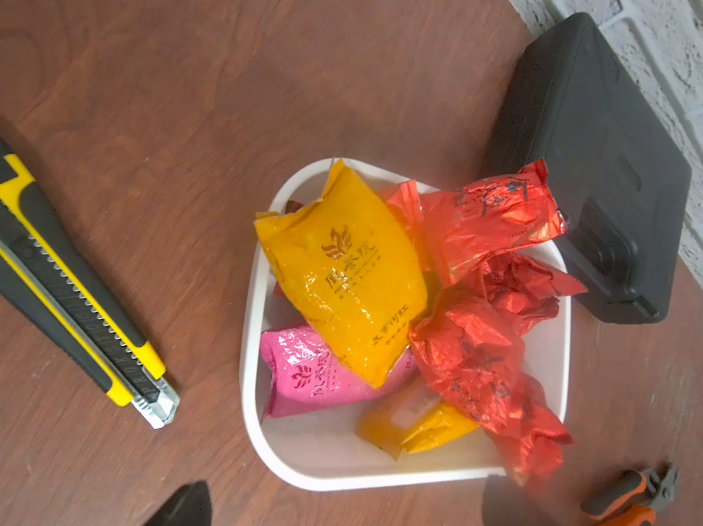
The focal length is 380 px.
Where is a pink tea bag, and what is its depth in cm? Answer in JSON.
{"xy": [315, 383], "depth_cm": 22.7}
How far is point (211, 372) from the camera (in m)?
0.232
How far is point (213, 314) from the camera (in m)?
0.234
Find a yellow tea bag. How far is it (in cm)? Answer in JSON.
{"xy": [341, 254], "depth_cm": 18.0}
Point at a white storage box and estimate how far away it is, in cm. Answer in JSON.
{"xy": [333, 469], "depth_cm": 20.2}
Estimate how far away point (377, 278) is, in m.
0.191
